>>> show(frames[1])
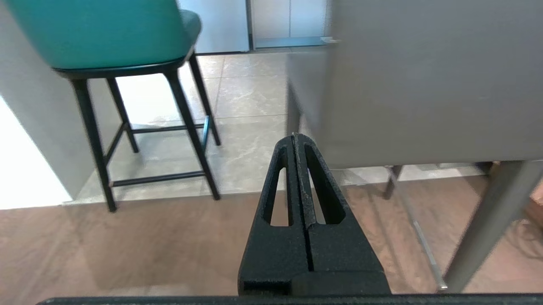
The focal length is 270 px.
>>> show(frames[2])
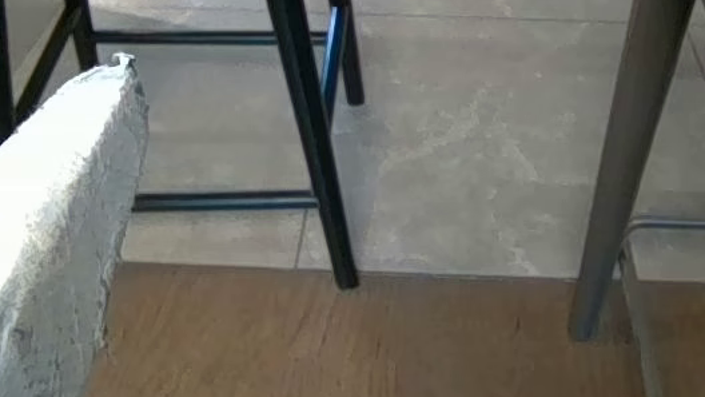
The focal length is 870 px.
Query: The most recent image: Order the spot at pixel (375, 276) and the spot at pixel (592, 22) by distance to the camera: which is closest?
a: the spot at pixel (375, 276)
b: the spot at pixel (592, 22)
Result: a
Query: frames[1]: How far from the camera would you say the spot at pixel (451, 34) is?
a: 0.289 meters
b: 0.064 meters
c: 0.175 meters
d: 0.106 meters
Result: a
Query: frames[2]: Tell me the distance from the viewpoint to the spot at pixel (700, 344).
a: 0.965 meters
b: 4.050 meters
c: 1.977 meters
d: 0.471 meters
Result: a
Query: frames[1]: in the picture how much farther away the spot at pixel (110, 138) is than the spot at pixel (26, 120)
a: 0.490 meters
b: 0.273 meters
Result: a
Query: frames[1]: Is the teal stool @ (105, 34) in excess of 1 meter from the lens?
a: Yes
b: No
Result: b
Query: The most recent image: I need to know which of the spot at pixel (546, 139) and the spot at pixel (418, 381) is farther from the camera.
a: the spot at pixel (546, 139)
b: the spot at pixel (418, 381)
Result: a
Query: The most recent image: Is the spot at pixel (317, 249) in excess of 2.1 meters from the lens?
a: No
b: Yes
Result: a
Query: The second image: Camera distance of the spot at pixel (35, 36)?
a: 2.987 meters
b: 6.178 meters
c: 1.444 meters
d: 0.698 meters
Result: c
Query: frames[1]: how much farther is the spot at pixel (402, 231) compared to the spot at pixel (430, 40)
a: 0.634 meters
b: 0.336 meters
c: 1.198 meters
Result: a
